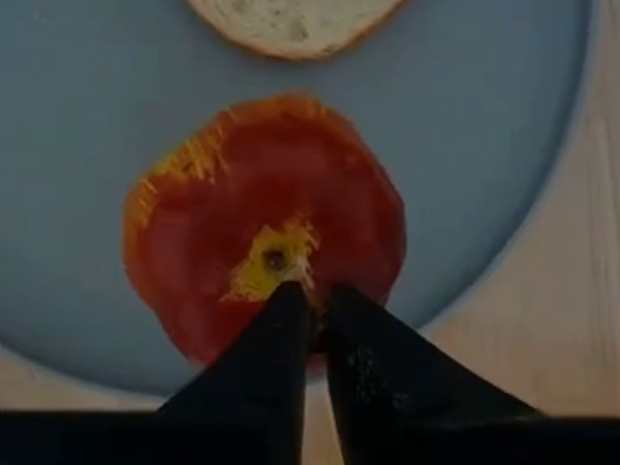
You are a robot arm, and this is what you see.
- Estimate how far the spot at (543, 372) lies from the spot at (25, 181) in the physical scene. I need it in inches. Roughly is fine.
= 9
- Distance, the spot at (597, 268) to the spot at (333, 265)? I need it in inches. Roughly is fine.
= 7
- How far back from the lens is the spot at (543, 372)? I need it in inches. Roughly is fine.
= 10
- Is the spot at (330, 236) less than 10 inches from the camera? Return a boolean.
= True
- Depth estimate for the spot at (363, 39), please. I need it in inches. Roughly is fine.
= 8
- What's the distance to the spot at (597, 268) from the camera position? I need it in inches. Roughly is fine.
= 10
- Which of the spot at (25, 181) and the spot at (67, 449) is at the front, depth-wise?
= spot at (67, 449)
